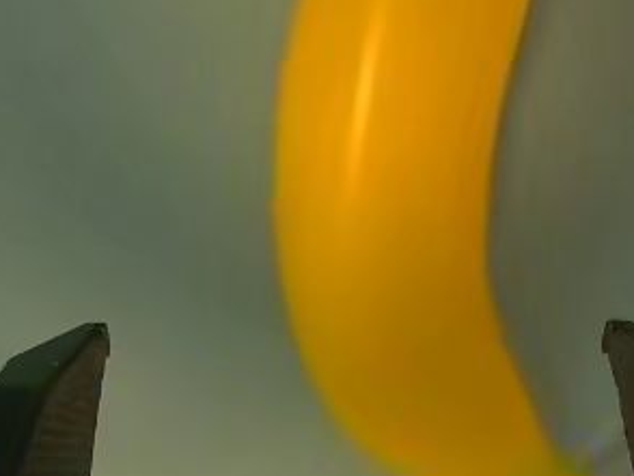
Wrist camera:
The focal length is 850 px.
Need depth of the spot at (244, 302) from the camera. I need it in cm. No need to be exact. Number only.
17
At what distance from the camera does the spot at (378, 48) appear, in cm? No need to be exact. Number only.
15
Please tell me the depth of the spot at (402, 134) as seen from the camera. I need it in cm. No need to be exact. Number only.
15
